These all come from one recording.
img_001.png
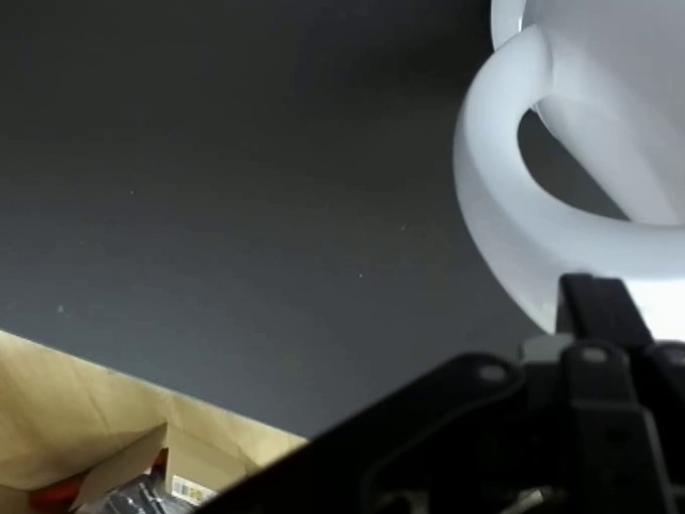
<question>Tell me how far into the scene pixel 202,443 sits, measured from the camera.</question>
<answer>about 1647 millimeters</answer>
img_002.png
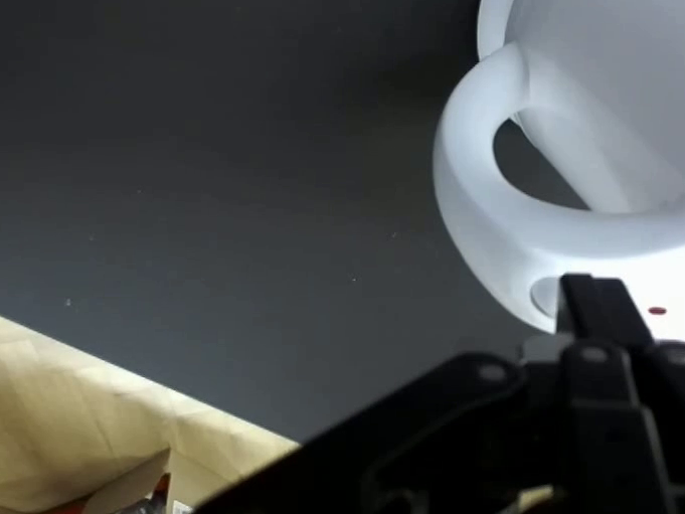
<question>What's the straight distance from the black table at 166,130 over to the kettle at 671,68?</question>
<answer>about 202 millimeters</answer>
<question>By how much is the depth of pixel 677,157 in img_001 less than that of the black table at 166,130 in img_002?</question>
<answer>122 millimeters</answer>
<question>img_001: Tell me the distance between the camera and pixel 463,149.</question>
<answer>about 216 millimeters</answer>
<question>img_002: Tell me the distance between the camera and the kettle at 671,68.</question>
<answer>about 202 millimeters</answer>
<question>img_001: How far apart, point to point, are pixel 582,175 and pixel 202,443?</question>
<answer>about 1416 millimeters</answer>
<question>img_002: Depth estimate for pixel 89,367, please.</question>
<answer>about 1410 millimeters</answer>
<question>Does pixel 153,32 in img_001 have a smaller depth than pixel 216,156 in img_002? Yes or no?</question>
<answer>yes</answer>
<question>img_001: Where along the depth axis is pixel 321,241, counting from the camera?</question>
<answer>about 353 millimeters</answer>
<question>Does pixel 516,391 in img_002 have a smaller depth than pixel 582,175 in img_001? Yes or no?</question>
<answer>yes</answer>
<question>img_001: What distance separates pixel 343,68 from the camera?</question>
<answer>about 293 millimeters</answer>
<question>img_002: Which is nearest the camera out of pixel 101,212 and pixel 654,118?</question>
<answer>pixel 654,118</answer>
